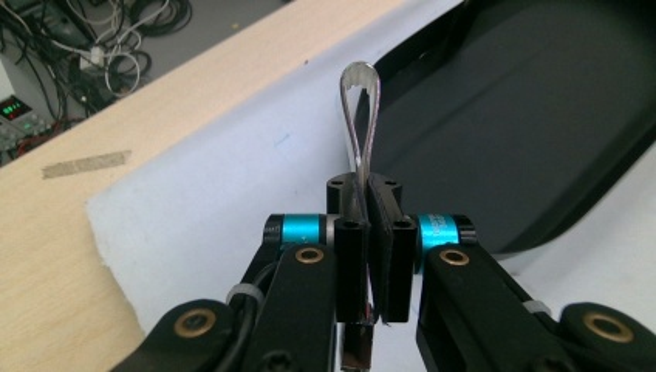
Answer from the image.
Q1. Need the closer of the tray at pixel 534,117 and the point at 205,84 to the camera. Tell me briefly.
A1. The tray at pixel 534,117 sits closer.

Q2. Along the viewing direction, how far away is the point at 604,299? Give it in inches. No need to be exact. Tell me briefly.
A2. 8 inches, roughly.

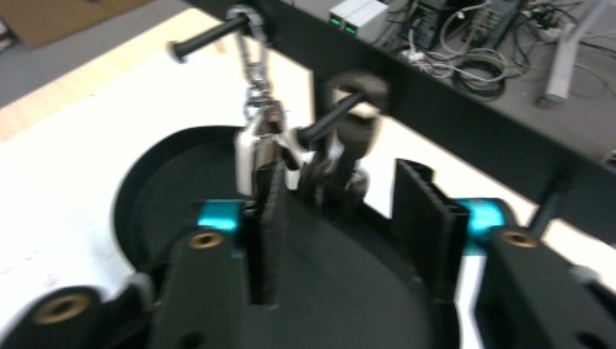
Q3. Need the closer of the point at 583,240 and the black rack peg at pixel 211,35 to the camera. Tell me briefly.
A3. The black rack peg at pixel 211,35 sits closer.

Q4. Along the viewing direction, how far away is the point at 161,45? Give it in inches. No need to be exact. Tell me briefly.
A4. 17 inches, roughly.

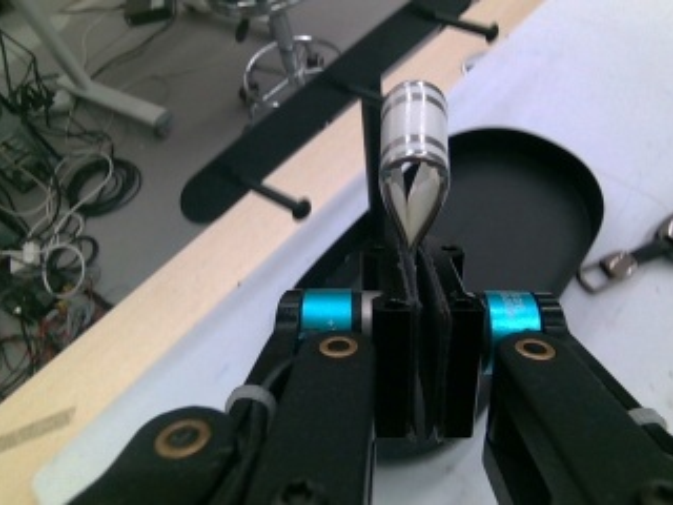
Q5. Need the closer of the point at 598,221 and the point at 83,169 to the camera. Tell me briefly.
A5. The point at 598,221 sits closer.

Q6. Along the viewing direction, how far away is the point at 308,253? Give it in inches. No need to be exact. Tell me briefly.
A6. 15 inches, roughly.

